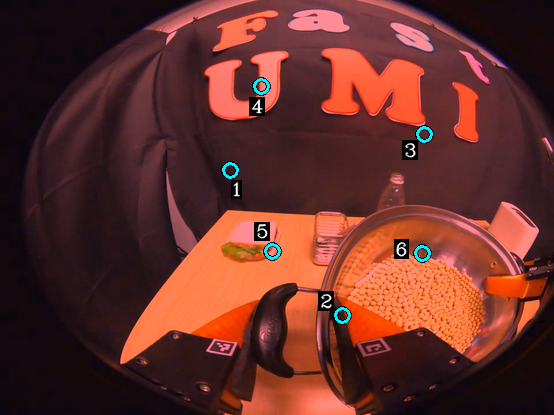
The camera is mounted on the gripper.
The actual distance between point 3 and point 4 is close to 23.1 in.
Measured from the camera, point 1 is 28.2 in away.
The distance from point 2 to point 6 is 7.2 in.
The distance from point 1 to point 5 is 17.3 in.
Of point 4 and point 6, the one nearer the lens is point 6.
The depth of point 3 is 16.9 in.
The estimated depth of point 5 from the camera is 17.5 in.
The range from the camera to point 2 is 3.7 in.
